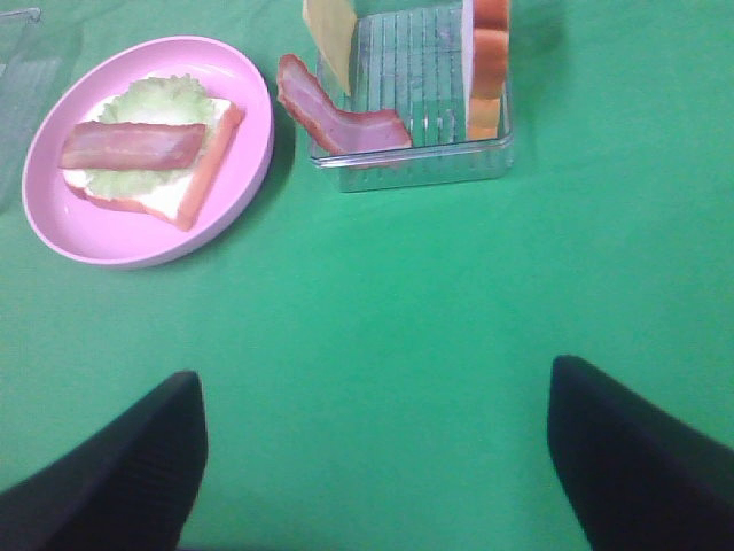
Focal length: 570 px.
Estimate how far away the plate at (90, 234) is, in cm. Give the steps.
Actual size ≈ 20.0 cm
Edge pixels: (36, 231), (263, 80)
Size in pixels = √((263 − 36)² + (231 − 80)²) = 273 px
Depth = focal length × actual size / size in pixels = 570 × 20.0 / 273 = 41.8 cm
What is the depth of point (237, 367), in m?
0.38
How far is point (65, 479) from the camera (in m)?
0.08
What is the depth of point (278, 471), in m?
0.34
